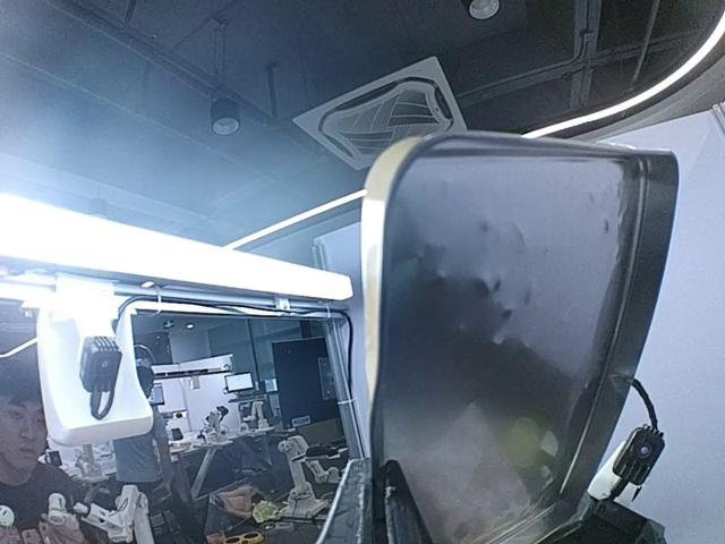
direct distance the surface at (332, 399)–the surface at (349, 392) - 0.150 meters
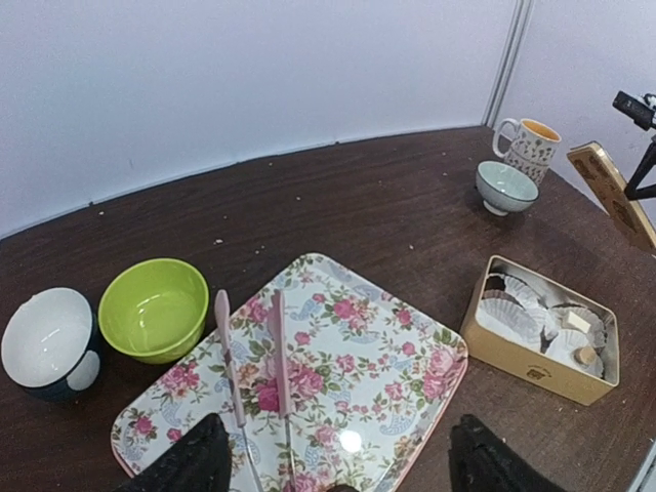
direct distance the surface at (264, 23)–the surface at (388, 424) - 0.562 meters
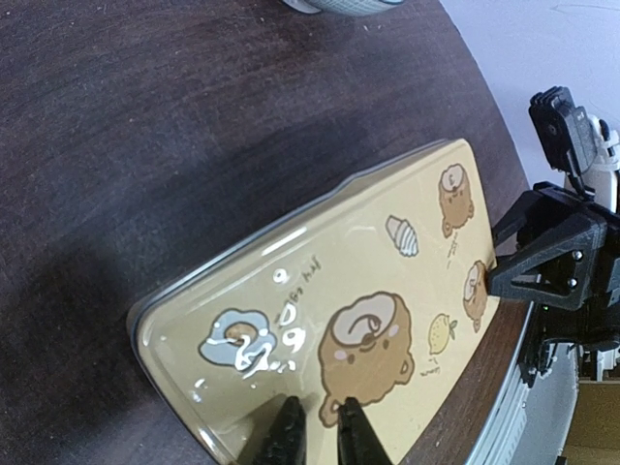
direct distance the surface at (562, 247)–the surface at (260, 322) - 0.178 meters
